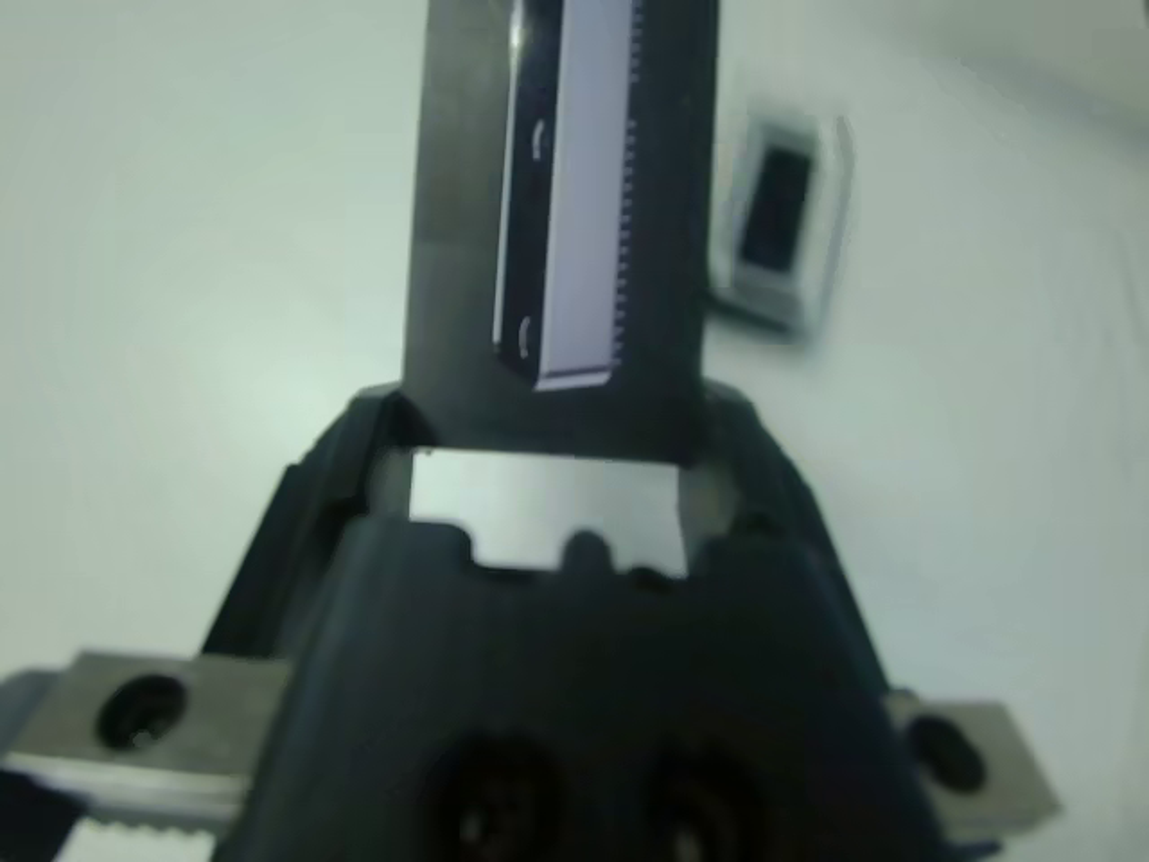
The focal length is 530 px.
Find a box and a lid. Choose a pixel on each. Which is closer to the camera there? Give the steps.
Box: pixel (785, 227), depth ≈ 20.7 cm
Lid: pixel (577, 196), depth ≈ 9.6 cm
Compare the depths: 9.6 < 20.7
Answer: lid
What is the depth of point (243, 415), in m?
0.187
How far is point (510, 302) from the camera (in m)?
0.098
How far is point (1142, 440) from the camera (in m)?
0.211
